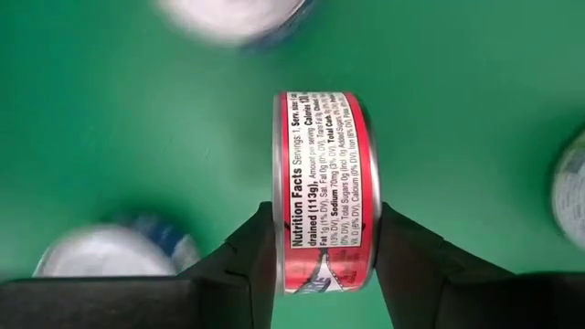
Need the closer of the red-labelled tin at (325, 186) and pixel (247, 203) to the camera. Going with the red-labelled tin at (325, 186).
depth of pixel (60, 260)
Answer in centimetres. I'd estimate 16.3 cm.
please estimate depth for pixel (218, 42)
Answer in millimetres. It's 171 mm away.
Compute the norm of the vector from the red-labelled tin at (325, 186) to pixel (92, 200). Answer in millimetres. They're about 178 mm apart.
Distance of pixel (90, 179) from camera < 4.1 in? No.
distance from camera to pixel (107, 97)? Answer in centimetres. 18.2 cm, roughly.
